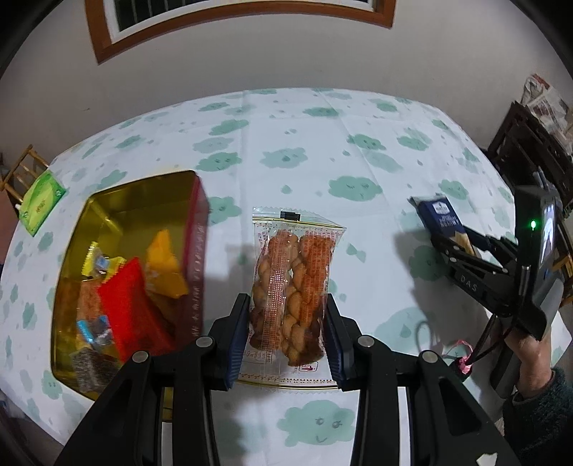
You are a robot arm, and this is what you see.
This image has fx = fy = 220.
<question>Tell me the distance between the camera and the yellow wrapper at (163, 267).
(a) 4 inches
(b) 3 inches
(c) 6 inches</question>
<answer>(c)</answer>
<question>The twisted-dough snack packet at (292, 293) or the red wrapper at (125, 305), which one's closer?
(a) the twisted-dough snack packet
(b) the red wrapper</question>
<answer>(a)</answer>
<question>Which one is closer up, the toffee tin at (195, 265) or the tablecloth at (304, 172)?
(a) the tablecloth
(b) the toffee tin</question>
<answer>(b)</answer>
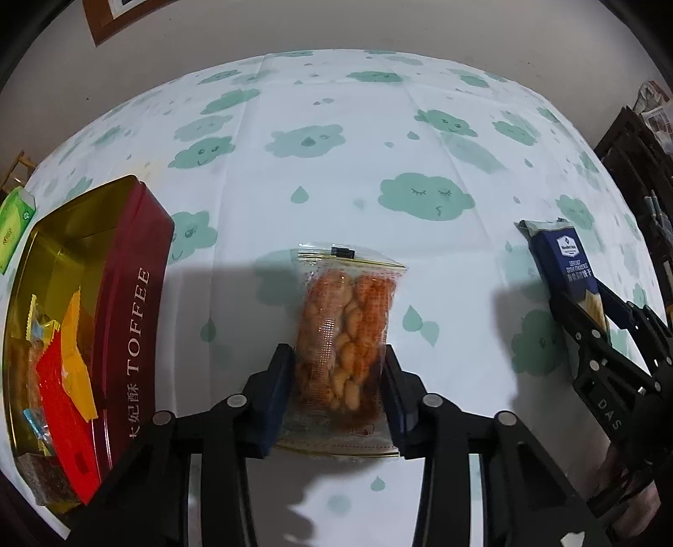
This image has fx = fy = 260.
<question>Tell me the distance between the camera and the spot at pixel (411, 91).
(a) 20 inches
(b) 9 inches</question>
<answer>(b)</answer>
<question>The cloud-print tablecloth at (336, 139) or the red toffee tin at (139, 319), which one's closer?
(a) the cloud-print tablecloth
(b) the red toffee tin</question>
<answer>(b)</answer>
<question>Which one is closer up, the spot at pixel (365, 485) or the spot at pixel (420, 83)?
(a) the spot at pixel (365, 485)
(b) the spot at pixel (420, 83)</question>
<answer>(a)</answer>
